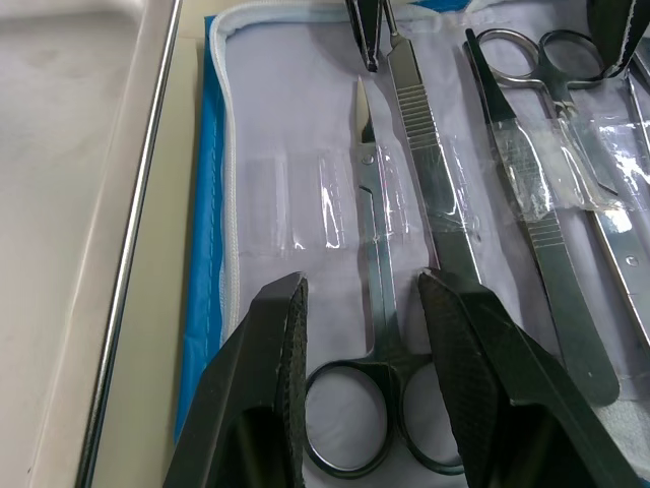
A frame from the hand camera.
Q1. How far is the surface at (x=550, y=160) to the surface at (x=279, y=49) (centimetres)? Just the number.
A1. 9.8

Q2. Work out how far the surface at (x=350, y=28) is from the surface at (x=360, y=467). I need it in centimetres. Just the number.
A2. 14.1

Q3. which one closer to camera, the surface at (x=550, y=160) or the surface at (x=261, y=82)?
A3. surface at (x=550, y=160)

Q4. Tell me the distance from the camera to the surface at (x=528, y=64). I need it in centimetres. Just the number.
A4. 13.5

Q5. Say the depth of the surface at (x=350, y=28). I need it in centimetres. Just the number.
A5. 14.5

